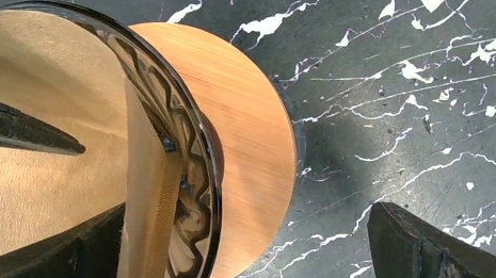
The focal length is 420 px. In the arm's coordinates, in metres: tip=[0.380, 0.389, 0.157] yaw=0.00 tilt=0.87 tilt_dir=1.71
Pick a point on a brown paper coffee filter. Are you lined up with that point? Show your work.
Brown paper coffee filter: pixel (3, 199)
Where the gripper would land if it went straight down: (267, 200)
Offset right in the picture ≈ -0.089 m
Offset up in the picture ≈ 0.003 m
Picture right, in the arm's axes = (cos(yaw), sin(yaw)) = (cos(0.00), sin(0.00)) = (1.000, 0.000)
Picture up, in the arm's axes = (-sin(yaw), cos(yaw)) = (0.000, 1.000)
Move = offset right × picture right + offset up × picture up = -0.089 × (1.000, 0.000) + 0.003 × (0.000, 1.000) = (-0.089, 0.003) m
Target = tip + move = (0.380, 0.389) + (-0.089, 0.003) = (0.291, 0.392) m
Distance to move = √((-0.089)² + 0.003²) = 0.089 m
Lined up (within 0.02 m)? 0.089 ≥ 0.02, so no
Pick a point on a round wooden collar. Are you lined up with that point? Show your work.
Round wooden collar: pixel (233, 93)
Where the gripper would land if it went straight down: (267, 200)
Offset right in the picture ≈ -0.014 m
Offset up in the picture ≈ 0.045 m
Picture right, in the arm's axes = (cos(yaw), sin(yaw)) = (cos(0.00), sin(0.00)) = (1.000, 0.000)
Picture up, in the arm's axes = (-sin(yaw), cos(yaw)) = (0.000, 1.000)
Move = offset right × picture right + offset up × picture up = -0.014 × (1.000, 0.000) + 0.045 × (0.000, 1.000) = (-0.014, 0.045) m
Target = tip + move = (0.380, 0.389) + (-0.014, 0.045) = (0.366, 0.434) m
Distance to move = √((-0.014)² + 0.045²) = 0.047 m
Lined up (within 0.02 m)? 0.047 ≥ 0.02, so no
